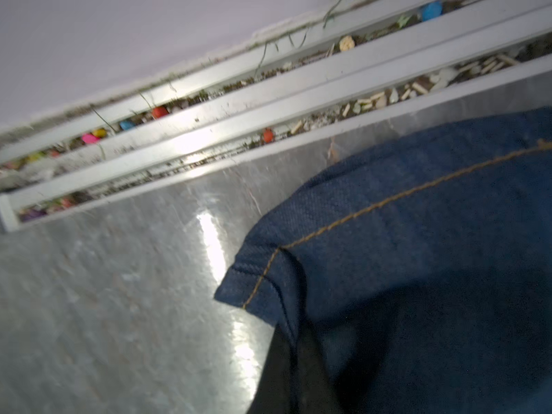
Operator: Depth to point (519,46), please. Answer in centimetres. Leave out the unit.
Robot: 10.0
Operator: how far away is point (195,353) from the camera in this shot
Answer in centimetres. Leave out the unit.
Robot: 12.5
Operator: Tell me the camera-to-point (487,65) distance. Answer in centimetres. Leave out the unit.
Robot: 10.4
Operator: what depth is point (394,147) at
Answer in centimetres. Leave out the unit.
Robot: 8.8
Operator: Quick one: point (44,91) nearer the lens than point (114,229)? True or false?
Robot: False.
